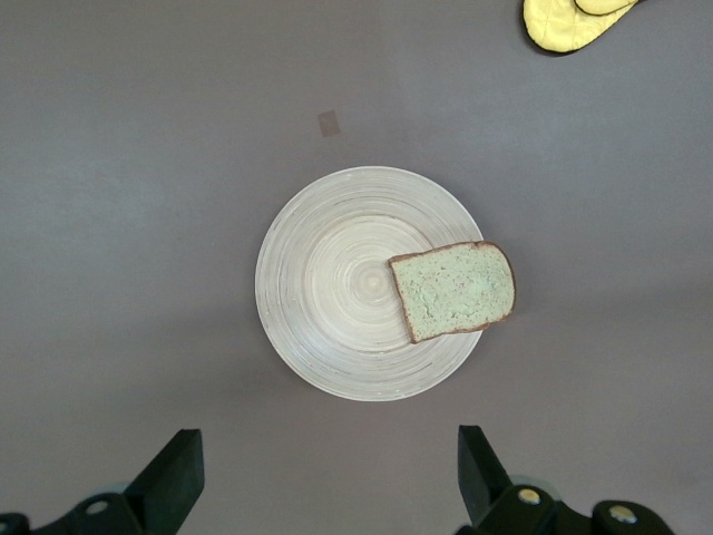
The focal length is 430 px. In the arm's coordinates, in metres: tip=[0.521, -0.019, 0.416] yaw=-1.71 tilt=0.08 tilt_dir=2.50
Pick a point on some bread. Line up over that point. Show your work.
Bread: at (457, 289)
Going straight down, the gripper lands at: (364, 269)
Offset right in the picture ≈ 0.114 m
Offset up in the picture ≈ -0.020 m
Picture right, in the arm's axes = (cos(yaw), sin(yaw)) = (cos(-1.71), sin(-1.71)) = (-0.139, -0.990)
Picture up, in the arm's axes = (-sin(yaw), cos(yaw)) = (0.990, -0.139)
Move = offset right × picture right + offset up × picture up = 0.114 × (-0.139, -0.990) + (-0.020) × (0.990, -0.139) = (-0.036, -0.110) m
Target = tip + move = (0.521, -0.019) + (-0.036, -0.110) = (0.485, -0.129) m
Distance to move = √((-0.036)² + (-0.110)²) = 0.116 m
Already lined up (within 0.02 m)? 0.116 ≥ 0.02, so no
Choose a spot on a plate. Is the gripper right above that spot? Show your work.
Plate: at (325, 290)
Going straight down, the gripper lands at: (364, 269)
Offset right in the picture ≈ -0.053 m
Offset up in the picture ≈ -0.028 m
Picture right, in the arm's axes = (cos(yaw), sin(yaw)) = (cos(-1.71), sin(-1.71)) = (-0.139, -0.990)
Picture up, in the arm's axes = (-sin(yaw), cos(yaw)) = (0.990, -0.139)
Move = offset right × picture right + offset up × picture up = -0.053 × (-0.139, -0.990) + (-0.028) × (0.990, -0.139) = (-0.020, 0.056) m
Target = tip + move = (0.521, -0.019) + (-0.020, 0.056) = (0.501, 0.037) m
Distance to move = √((-0.020)² + 0.056²) = 0.059 m
Lined up (within 0.02 m)? 0.059 ≥ 0.02, so no
